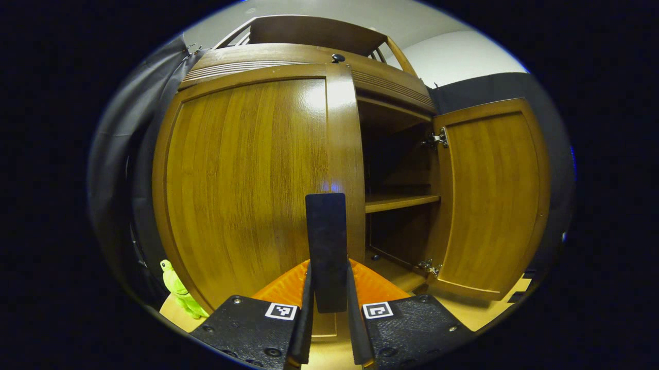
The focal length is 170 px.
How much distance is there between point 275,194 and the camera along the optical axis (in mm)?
165

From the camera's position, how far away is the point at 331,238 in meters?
0.12

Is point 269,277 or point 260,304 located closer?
point 260,304

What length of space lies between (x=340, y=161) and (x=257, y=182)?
0.09 metres

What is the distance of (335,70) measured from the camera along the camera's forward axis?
16.2 centimetres

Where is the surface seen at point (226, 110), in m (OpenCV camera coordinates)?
(-0.122, -0.104, 0.148)

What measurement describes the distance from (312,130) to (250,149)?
0.07m

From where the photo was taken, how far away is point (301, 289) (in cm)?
9.0

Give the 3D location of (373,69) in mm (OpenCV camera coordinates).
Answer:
(82, -247, 220)

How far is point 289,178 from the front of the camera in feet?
0.55

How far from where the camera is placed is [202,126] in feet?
0.47

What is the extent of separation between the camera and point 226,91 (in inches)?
5.70

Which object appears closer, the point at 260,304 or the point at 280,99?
the point at 260,304

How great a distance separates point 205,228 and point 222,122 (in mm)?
142

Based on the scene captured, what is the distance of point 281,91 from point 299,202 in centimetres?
14.8

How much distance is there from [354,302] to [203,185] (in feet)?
0.62

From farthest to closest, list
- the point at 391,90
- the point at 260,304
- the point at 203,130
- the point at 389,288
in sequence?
1. the point at 391,90
2. the point at 203,130
3. the point at 389,288
4. the point at 260,304

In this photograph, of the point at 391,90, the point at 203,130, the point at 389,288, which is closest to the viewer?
the point at 389,288

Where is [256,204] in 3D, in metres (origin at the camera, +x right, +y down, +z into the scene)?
(-0.076, 0.020, 0.161)

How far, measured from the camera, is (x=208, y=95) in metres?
0.14

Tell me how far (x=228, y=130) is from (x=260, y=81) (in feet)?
0.26

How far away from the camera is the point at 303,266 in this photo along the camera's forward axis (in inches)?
5.03

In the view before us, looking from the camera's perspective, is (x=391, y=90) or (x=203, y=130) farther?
(x=391, y=90)
